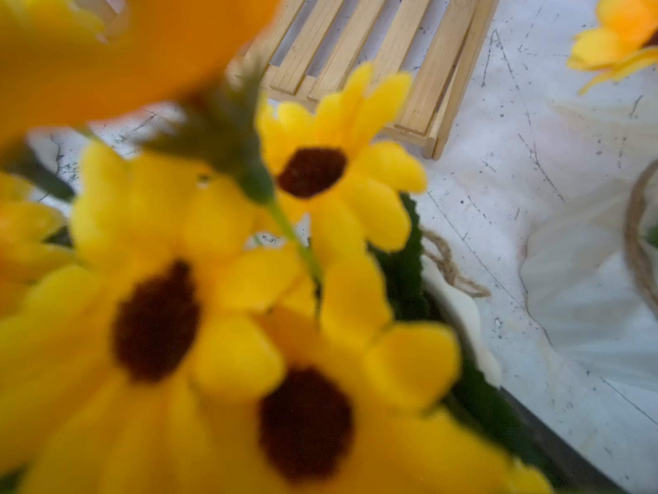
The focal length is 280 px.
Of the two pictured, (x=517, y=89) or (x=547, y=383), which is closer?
(x=547, y=383)

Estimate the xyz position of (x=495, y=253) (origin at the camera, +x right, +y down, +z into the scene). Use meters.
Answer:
(0.098, 0.004, 0.159)

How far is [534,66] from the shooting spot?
7.35 inches

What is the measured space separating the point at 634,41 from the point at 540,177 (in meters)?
0.119

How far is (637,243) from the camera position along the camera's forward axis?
0.087 m

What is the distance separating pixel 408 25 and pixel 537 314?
0.631ft

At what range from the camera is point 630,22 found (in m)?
0.065

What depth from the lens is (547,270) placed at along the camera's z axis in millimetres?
132

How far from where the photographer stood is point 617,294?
0.096 m

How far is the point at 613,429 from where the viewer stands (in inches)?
5.09

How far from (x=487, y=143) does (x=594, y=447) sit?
163 millimetres

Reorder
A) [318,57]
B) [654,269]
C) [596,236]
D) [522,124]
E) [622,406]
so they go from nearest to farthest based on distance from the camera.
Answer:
[654,269]
[596,236]
[622,406]
[522,124]
[318,57]

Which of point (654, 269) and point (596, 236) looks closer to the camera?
point (654, 269)

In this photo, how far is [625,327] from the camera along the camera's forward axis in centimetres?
9.7

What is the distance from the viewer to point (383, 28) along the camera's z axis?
20.6 centimetres

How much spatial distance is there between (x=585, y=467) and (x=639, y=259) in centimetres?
6.6

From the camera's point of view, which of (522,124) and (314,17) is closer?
(522,124)

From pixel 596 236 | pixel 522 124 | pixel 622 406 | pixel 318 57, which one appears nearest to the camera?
pixel 596 236

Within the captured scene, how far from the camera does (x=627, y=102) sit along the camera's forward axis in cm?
16.9

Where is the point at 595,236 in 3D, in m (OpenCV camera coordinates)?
(0.106, -0.004, 0.105)

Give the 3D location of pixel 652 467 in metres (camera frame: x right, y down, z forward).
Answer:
(0.151, 0.095, 0.124)

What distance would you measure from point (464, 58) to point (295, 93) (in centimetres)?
11.5

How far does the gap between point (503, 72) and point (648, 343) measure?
176 millimetres
